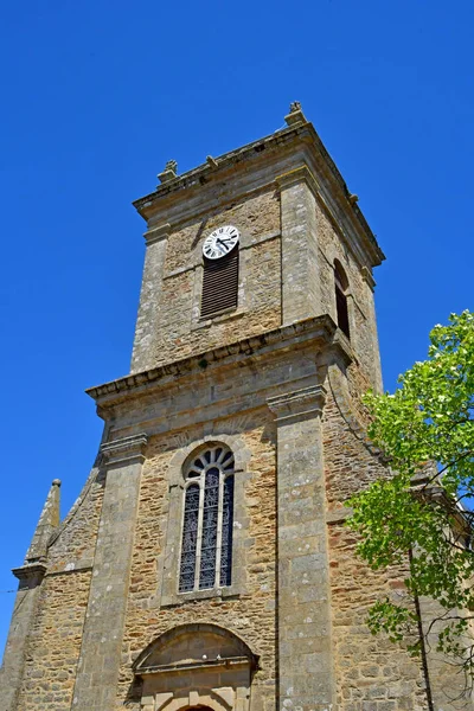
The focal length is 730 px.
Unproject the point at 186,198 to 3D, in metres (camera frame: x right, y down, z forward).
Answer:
(-1.26, -3.91, 18.12)

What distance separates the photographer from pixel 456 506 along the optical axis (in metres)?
9.80

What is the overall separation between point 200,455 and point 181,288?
4716 millimetres

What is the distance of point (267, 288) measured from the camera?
15.1 meters

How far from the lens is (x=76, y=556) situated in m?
13.5

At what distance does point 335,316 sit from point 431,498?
21.2 feet

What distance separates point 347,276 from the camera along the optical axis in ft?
57.3

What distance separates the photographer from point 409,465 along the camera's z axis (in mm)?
8680

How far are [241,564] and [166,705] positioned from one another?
2326 millimetres

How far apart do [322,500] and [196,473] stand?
287 cm

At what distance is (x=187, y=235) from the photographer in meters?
17.6

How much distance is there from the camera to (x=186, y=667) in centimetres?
1100

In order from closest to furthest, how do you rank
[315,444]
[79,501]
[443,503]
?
[443,503], [315,444], [79,501]

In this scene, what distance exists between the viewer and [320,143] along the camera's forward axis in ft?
56.6

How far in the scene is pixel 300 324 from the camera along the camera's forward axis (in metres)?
13.1

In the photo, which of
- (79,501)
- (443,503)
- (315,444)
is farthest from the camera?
(79,501)

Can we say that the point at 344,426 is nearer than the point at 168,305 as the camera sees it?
Yes

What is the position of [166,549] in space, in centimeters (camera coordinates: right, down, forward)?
(-122, 335, 1257)

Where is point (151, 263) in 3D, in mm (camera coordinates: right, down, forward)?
(-2090, -2234, 17688)

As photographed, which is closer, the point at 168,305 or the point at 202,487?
the point at 202,487

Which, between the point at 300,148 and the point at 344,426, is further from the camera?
the point at 300,148

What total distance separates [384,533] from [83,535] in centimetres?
717

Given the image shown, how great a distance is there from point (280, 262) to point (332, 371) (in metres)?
3.39
